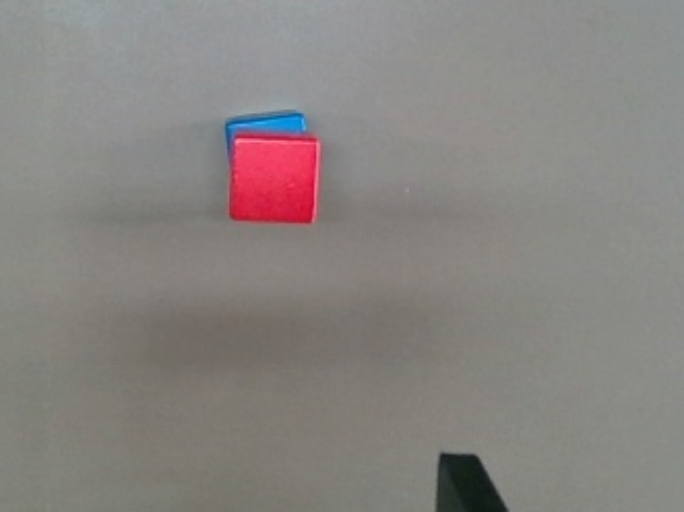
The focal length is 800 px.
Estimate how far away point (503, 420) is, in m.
0.585
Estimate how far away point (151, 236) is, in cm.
55.5
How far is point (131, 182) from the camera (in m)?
0.548
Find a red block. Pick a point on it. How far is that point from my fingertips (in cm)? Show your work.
Where the fingertips would meet: pixel (208, 469), depth ≈ 16.4 cm
Red block: pixel (273, 178), depth ≈ 44.9 cm
Forward = object depth − fingertip depth = 44.9 − 16.4 = 28.5 cm
Right of the fingertips ≈ 1.8 cm
Down from the fingertips ≈ -6.0 cm
Total distance = √(forward² + right² + down²) = √(28.5² + 1.8² + (-6.0)²) = 29.2 cm
